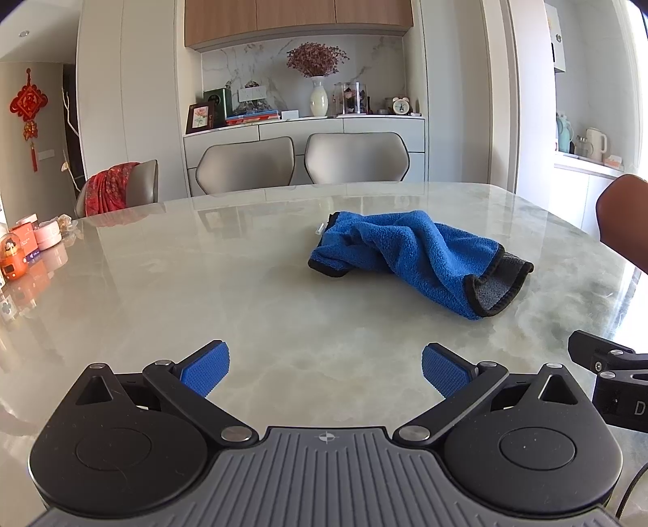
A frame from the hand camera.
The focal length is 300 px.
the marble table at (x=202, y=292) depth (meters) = 0.302
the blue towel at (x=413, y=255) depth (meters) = 0.285
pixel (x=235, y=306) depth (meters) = 0.276
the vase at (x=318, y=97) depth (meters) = 1.423
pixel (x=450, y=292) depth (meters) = 0.243
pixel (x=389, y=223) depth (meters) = 0.354
